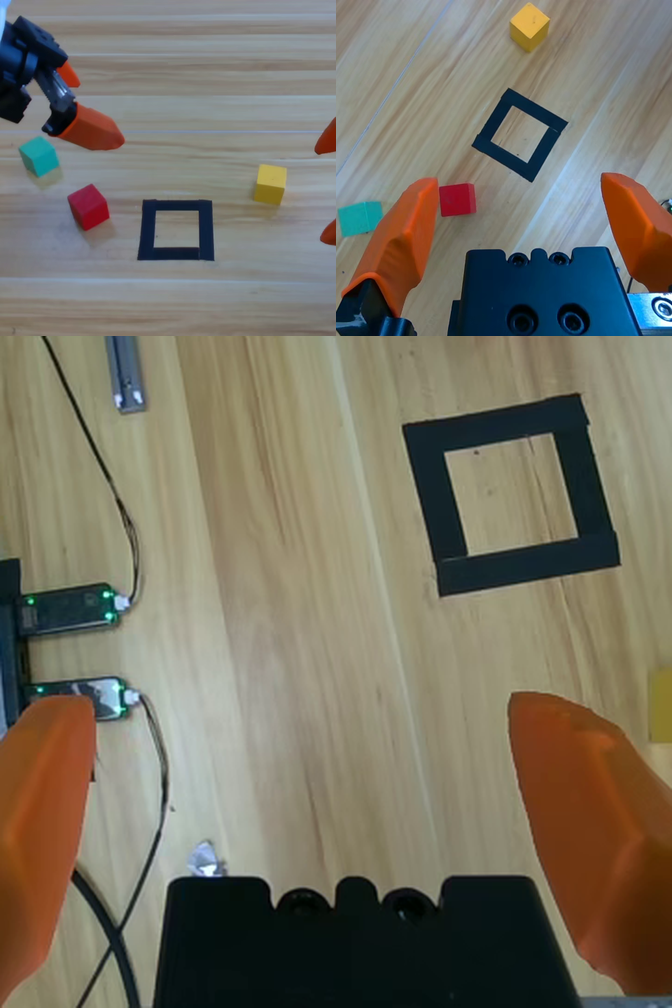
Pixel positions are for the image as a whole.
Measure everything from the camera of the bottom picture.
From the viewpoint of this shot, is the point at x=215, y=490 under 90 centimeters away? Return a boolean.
True
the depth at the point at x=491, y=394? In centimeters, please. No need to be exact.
Roughly 42 centimeters
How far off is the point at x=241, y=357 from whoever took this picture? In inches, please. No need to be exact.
Roughly 16 inches
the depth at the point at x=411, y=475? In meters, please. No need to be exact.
Roughly 0.42 meters
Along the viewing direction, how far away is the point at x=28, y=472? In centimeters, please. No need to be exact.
Roughly 40 centimeters
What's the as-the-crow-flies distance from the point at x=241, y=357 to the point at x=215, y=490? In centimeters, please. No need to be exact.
Roughly 8 centimeters
